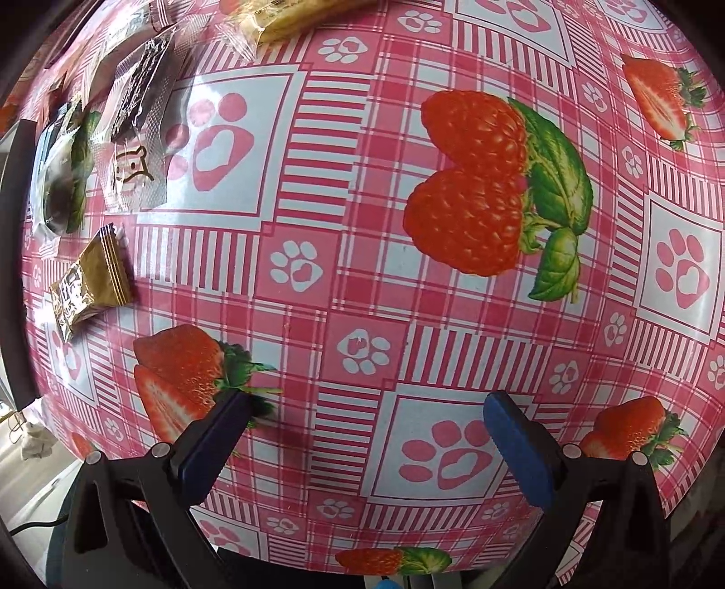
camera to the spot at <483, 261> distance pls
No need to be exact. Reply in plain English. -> The spot at <483, 261> sits 9 cm from the camera.
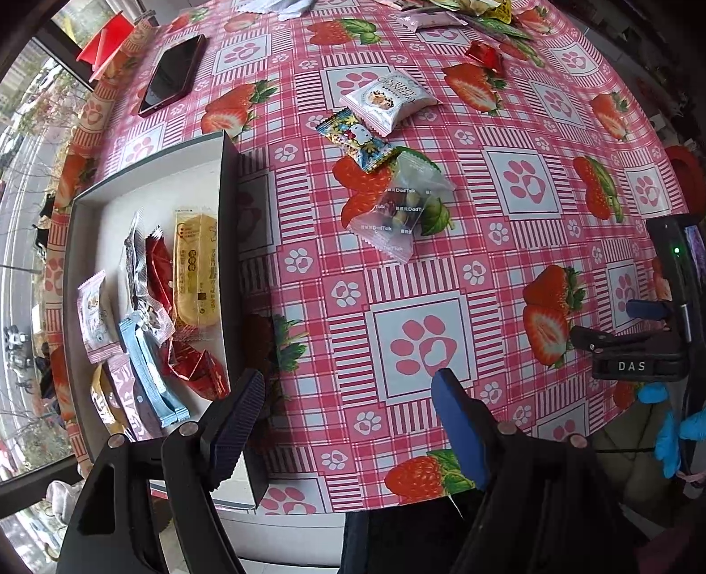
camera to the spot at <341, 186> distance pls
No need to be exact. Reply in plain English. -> The spot at <341, 186> sits 20 cm from the camera.
